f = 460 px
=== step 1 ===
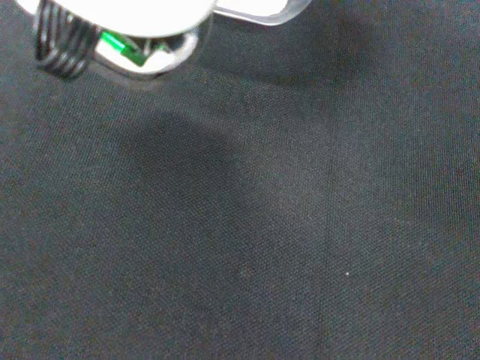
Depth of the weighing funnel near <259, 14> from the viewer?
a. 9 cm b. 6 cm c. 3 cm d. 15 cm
d
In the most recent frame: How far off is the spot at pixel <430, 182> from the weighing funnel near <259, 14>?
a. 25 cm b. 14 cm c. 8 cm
c
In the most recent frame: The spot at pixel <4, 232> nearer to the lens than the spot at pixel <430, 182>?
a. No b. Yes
b
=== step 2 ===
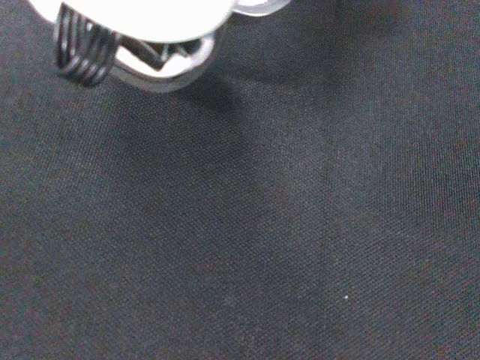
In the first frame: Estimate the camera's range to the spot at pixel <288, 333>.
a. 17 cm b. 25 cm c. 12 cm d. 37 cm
c
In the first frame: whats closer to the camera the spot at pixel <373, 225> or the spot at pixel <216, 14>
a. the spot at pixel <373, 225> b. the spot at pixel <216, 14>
a
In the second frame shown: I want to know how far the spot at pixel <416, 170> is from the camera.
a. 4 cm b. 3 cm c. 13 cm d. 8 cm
c
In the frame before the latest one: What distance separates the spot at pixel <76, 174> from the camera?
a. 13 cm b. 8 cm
a
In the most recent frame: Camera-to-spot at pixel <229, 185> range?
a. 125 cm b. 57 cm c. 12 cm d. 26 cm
c
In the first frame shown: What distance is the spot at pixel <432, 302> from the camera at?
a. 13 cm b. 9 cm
a
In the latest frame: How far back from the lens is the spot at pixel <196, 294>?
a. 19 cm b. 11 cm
b
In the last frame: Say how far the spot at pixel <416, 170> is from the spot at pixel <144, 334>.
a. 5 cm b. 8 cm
b
